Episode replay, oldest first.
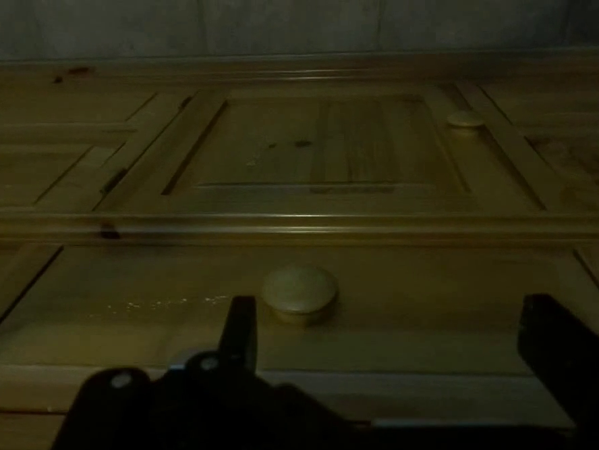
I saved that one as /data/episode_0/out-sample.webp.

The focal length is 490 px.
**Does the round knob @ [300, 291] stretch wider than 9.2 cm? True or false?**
false

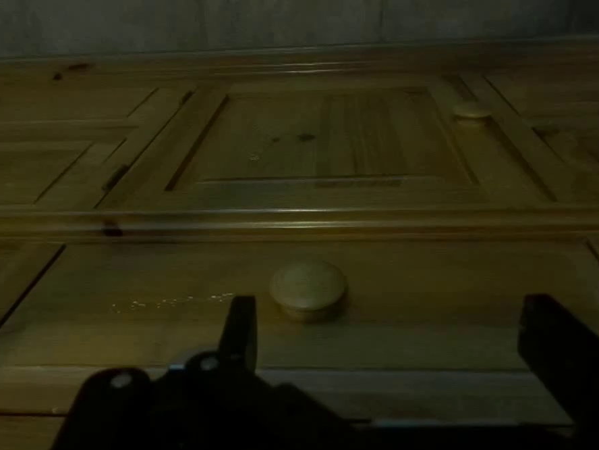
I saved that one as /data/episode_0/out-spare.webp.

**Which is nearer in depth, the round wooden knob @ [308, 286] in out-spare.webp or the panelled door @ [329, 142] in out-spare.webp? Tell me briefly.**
That's the round wooden knob.

